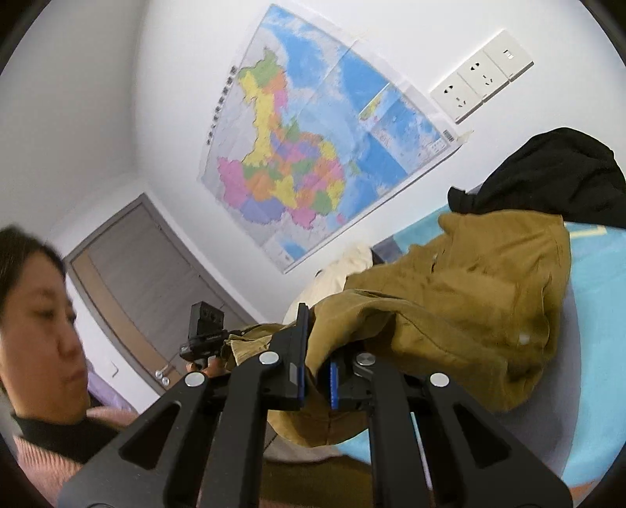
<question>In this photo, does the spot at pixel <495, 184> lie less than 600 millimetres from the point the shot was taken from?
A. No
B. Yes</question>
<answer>B</answer>
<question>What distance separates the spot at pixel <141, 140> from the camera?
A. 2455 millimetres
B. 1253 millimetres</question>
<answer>B</answer>
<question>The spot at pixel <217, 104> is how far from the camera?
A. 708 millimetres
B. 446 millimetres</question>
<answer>A</answer>
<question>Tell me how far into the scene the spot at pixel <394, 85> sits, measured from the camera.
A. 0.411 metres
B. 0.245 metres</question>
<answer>A</answer>
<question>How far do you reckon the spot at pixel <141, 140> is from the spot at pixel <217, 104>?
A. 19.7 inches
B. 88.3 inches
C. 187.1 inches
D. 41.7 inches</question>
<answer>D</answer>
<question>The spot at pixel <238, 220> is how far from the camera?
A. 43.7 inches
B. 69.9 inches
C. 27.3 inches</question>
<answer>A</answer>
